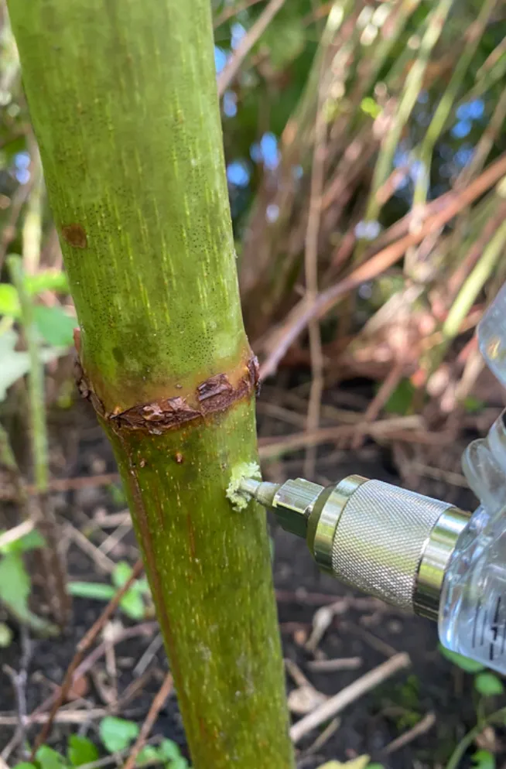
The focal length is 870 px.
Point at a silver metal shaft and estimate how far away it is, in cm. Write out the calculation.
Location: (371, 535)
Edge pixels: (243, 483), (447, 566)
Size in pixels = sqrt((447 - 243)^2 + (566 - 483)^2) = 220 px
Actual size: about 5.0 cm
Distance = focal length * actual size / size in pixels = 870 * 5.0 / 220 = 19.8 cm
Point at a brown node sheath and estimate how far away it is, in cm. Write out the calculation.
Location: (178, 404)
Edge pixels: (97, 413), (255, 388)
Size in pixels = sqrt((255 - 97)^2 + (413 - 388)^2) = 160 px
Actual size: about 3.5 cm
Distance = focal length * actual size / size in pixels = 870 * 3.5 / 160 = 19.0 cm
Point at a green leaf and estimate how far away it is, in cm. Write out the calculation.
Location: (91, 590)
Edge pixels: (66, 586), (114, 592)
Size in pixels = sqrt((114 - 66)^2 + (592 - 586)^2) = 48 px
Actual size: about 2.1 cm
Distance = focal length * actual size / size in pixels = 870 * 2.1 / 48 = 38.1 cm
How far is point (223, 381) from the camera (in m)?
0.19
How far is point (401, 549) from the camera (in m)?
0.19
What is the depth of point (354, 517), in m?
0.20
